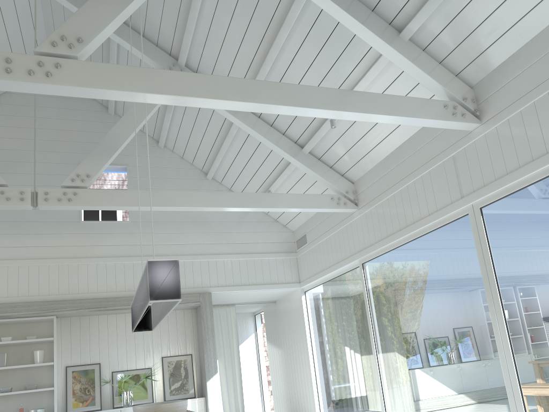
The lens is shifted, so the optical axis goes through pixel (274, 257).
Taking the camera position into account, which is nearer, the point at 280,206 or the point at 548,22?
the point at 548,22

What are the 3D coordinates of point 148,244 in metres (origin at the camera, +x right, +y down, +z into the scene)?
(-2.06, -0.21, 7.73)

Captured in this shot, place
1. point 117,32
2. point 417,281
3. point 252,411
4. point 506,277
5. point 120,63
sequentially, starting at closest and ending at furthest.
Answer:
point 506,277, point 417,281, point 117,32, point 120,63, point 252,411

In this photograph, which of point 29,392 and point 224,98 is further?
point 29,392

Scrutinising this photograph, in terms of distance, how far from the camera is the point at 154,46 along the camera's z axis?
608 cm

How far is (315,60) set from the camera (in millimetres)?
5118

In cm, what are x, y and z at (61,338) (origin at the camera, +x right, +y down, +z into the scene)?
(-328, 124, 728)

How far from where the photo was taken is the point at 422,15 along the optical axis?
4.06 metres

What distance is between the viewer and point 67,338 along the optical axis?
24.0ft

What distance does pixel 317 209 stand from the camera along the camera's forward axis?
20.7 feet

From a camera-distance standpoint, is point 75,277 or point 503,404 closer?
point 503,404

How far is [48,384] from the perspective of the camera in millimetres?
7185

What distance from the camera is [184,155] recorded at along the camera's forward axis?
8.22 m

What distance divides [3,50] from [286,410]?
7667 mm

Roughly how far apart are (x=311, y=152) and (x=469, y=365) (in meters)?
3.41

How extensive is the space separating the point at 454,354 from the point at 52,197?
15.2 feet

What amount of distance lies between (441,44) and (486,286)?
225 centimetres

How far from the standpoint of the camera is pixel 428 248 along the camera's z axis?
17.1 feet

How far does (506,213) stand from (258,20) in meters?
3.20

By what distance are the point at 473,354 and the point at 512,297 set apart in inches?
30.1

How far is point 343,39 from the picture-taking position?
15.5 feet

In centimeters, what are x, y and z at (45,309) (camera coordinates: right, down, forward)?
(-335, 76, 690)

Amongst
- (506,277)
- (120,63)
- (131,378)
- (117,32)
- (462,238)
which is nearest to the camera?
(506,277)
